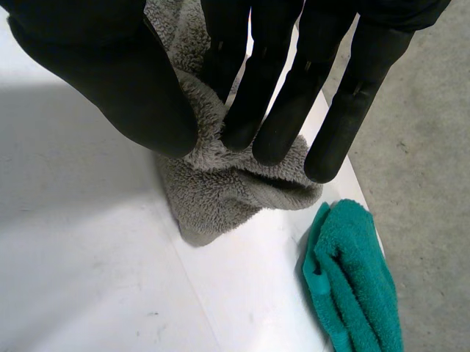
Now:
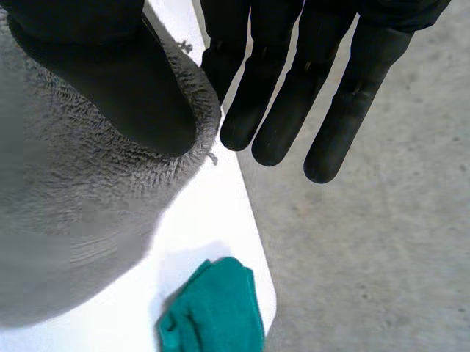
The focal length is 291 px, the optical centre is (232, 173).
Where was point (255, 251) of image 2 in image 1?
[357, 197]
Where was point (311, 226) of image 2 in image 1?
[424, 162]
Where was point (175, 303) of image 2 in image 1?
[319, 243]
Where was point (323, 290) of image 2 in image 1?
[443, 235]
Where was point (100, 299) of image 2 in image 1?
[244, 239]
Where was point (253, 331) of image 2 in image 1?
[387, 278]
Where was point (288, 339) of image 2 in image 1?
[399, 291]
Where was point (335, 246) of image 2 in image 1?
[458, 183]
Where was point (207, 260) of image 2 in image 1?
[325, 204]
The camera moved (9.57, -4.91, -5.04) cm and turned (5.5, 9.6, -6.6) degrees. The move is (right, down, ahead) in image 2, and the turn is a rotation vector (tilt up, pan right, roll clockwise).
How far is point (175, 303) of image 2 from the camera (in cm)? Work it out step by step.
In image 1: (319, 243)
Lens distortion: small
With the camera's turn undone = (319, 243) rotated by (-5.5, -9.6, 6.6) degrees = (260, 277)
Disparity in x = 260 - 175 = 85 px
Pixels from centre = 260 - 232 = 28 px
Depth = (focal length * move right - pixels from centre * move ahead) / disparity = (291 * 9.57 - 28 * (-5.04)) / 85 = (2784.87 - (-141.12)) / 85 = 2925.99 / 85 = 34.4 cm
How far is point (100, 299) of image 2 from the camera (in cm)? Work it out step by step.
In image 1: (244, 239)
Lens distortion: small
With the camera's turn undone = (244, 239) rotated by (-5.5, -9.6, 6.6) degrees = (185, 268)
Disparity in x = 185 - 100 = 85 px
Pixels from centre = 185 - 232 = -47 px
Depth = (focal length * move right - pixels from centre * move ahead) / disparity = (291 * 9.57 - (-47) * (-5.04)) / 85 = (2784.87 - 236.88) / 85 = 2547.99 / 85 = 30.0 cm
